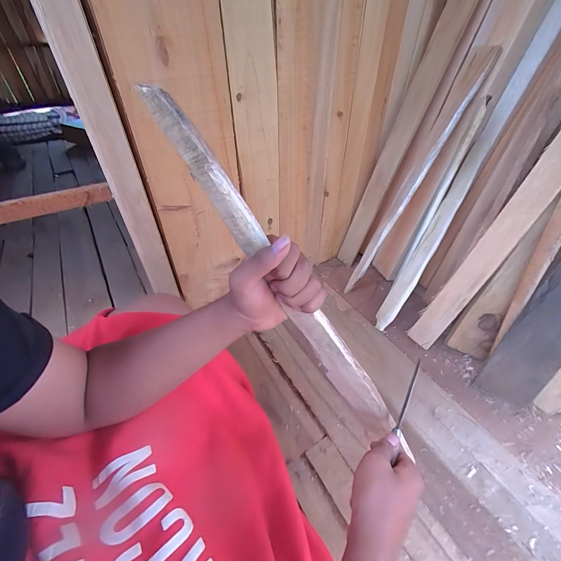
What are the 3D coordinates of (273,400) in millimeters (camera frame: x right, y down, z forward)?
(-15, 242, 569)

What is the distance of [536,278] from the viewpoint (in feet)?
1.720

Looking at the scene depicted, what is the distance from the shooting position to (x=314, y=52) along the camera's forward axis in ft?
1.817

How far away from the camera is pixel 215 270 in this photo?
27.13 inches

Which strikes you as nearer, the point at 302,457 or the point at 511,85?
the point at 302,457

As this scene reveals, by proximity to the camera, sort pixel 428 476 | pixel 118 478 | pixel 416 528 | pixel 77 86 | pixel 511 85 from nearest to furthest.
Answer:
pixel 118 478
pixel 77 86
pixel 416 528
pixel 428 476
pixel 511 85

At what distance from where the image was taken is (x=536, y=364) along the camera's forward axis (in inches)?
20.80

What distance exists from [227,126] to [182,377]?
0.436 m

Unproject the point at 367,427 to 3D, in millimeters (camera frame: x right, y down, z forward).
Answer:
(132, 222, 428)

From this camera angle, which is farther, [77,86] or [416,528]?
[416,528]

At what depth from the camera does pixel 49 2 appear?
0.338 m

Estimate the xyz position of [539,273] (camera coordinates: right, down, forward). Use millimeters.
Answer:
(477, -13, 519)

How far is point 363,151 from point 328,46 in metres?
0.269

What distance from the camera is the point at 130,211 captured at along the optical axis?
1.677ft

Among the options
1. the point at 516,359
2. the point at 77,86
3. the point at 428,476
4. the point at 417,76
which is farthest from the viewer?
the point at 417,76

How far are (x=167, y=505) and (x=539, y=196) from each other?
756mm

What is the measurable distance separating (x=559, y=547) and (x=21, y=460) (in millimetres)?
738

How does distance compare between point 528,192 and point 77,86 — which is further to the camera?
point 528,192

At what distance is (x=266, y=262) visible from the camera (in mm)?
253

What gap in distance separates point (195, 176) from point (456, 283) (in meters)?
0.600

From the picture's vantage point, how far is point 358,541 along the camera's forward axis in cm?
26.9

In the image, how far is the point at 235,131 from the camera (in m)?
0.530

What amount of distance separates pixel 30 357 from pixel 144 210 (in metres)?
0.341
